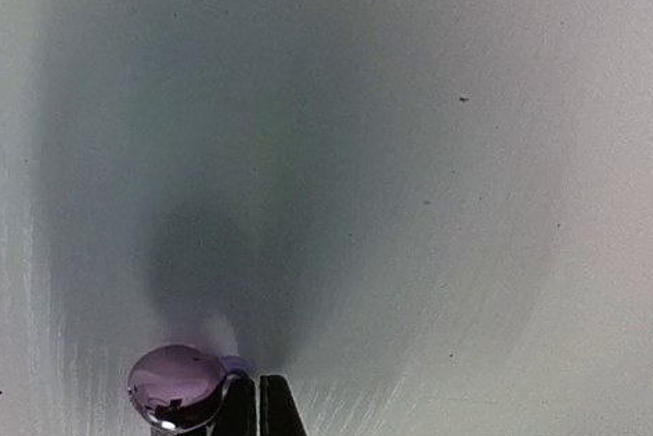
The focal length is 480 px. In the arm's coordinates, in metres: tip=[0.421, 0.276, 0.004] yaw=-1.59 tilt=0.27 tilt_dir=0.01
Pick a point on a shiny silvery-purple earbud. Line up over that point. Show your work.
Shiny silvery-purple earbud: at (179, 384)
Going straight down, the gripper lands at: (260, 386)
Gap right in the picture ≈ -0.015 m
Gap up in the picture ≈ 0.009 m
Picture right, in the arm's axes = (cos(yaw), sin(yaw)) = (cos(-1.59), sin(-1.59)) = (-0.019, -1.000)
Picture up, in the arm's axes = (-sin(yaw), cos(yaw)) = (1.000, -0.019)
Move = gap right * picture right + gap up * picture up = -0.015 * (-0.019, -1.000) + 0.009 * (1.000, -0.019) = (0.009, 0.015) m
Target = tip + move = (0.421, 0.276) + (0.009, 0.015) = (0.430, 0.291) m
Distance to move = sqrt(0.009^2 + 0.015^2) = 0.017 m
Already lined up (within 0.02 m)? 0.017 < 0.02, so yes
